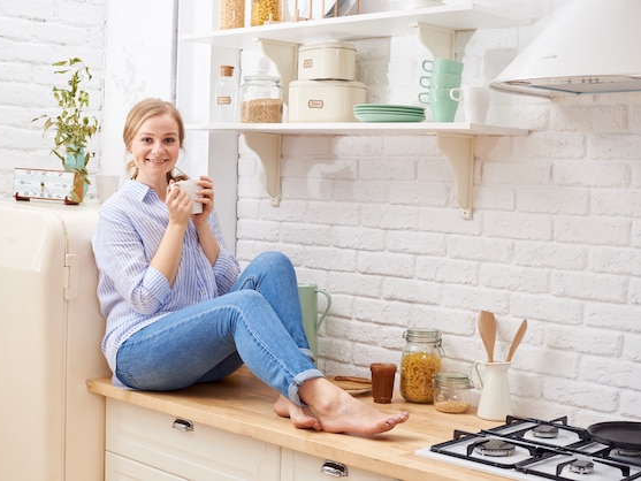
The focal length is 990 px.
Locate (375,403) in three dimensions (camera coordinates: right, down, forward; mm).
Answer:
(169, 499, 3024)

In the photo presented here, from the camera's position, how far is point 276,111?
132 inches

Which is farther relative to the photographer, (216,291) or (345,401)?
(216,291)

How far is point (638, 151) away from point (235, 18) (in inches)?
58.1

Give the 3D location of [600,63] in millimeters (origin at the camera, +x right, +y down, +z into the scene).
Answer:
(637, -403, 2246)

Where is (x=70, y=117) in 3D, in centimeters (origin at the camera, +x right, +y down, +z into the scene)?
(-92, -45, 366)

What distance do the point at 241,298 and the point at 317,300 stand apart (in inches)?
22.7

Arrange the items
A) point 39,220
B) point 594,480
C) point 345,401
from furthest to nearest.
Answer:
point 39,220 → point 345,401 → point 594,480

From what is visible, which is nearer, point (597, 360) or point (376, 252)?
point (597, 360)

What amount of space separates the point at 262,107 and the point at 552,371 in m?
1.29

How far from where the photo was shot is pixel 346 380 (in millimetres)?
3234

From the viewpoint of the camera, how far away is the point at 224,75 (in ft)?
11.2

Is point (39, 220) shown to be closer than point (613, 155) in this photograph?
No

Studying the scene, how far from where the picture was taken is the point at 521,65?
95.8 inches

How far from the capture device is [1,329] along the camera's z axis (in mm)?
3319

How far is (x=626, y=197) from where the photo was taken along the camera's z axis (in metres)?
2.67

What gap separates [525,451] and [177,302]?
1251 mm

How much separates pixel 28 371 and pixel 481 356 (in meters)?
1.46

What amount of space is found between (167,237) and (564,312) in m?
1.21

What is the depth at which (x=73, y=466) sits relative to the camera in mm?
3251

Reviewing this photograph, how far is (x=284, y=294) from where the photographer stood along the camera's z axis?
3.08m

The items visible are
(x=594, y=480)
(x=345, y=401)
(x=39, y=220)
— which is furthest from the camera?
(x=39, y=220)

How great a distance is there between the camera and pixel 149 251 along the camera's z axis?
313cm
